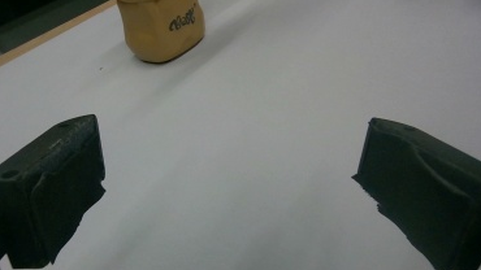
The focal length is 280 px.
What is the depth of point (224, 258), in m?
0.14
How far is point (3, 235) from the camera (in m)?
0.06
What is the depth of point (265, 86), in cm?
22.8
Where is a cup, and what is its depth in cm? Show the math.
Position in the image: (159, 20)
Edges: (124, 27), (201, 7)
Apparent span = sqrt((201 - 124)^2 + (27 - 7)^2) = 80 px
True span ≈ 7.7 cm
Depth = focal length * true span / apparent span = 280 * 7.7 / 80 = 26.9 cm
